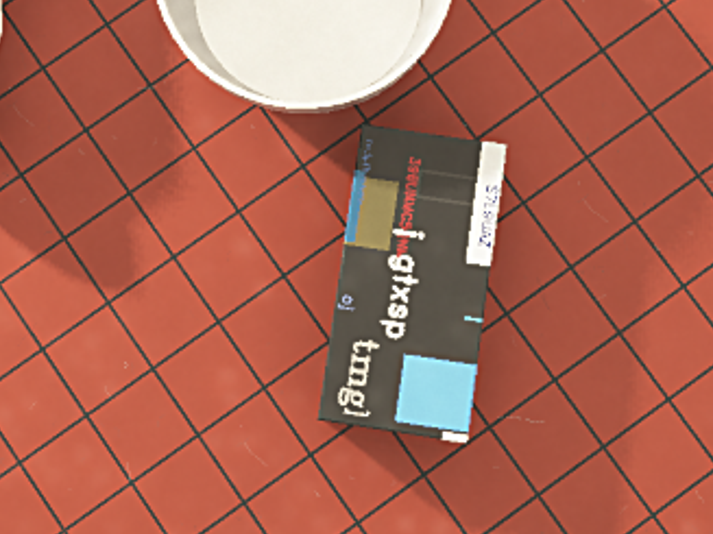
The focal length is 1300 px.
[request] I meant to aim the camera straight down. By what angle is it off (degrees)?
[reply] 4 deg.
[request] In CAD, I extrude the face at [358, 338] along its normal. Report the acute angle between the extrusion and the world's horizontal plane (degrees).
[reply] 90 deg.
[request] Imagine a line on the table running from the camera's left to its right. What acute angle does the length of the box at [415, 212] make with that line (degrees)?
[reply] 82 deg.
